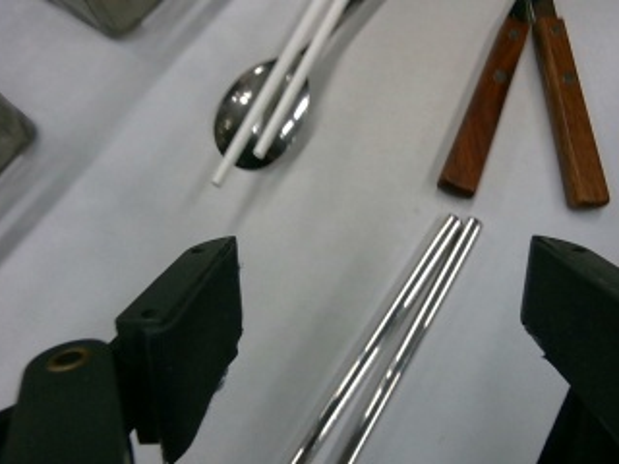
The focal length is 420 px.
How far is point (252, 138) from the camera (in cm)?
18.4
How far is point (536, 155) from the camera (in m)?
0.19
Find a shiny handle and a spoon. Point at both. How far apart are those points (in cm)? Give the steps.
Shiny handle: at (459, 178), depth: about 17.7 cm
Spoon: at (240, 95), depth: about 18.7 cm
Offset across the image: about 10.2 cm
Depth offset = 18.7 - 17.7 = 1.0 cm
Distance = sqrt(offset across the image^2 + depth offset^2) = sqrt(10.2^2 + 1.0^2) = 10.2 cm
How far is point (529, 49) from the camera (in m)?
0.21
